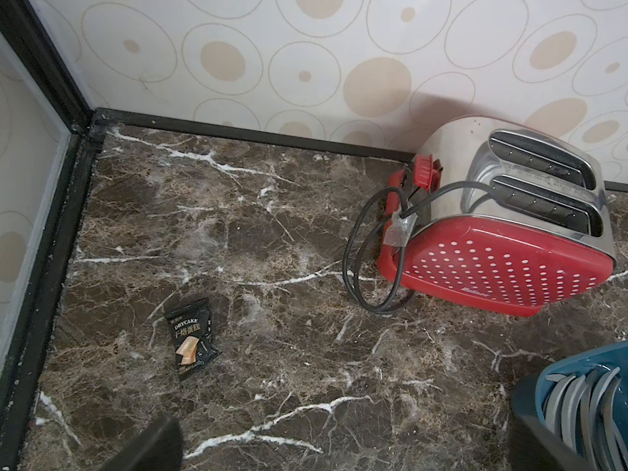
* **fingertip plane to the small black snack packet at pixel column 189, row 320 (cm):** 26.1
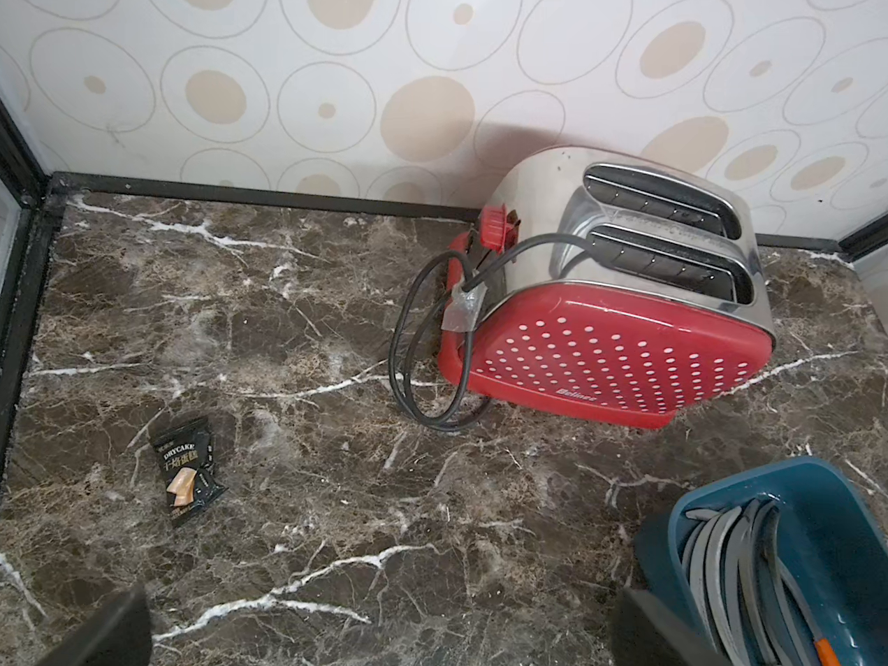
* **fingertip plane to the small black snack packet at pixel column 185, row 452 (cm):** 27.2
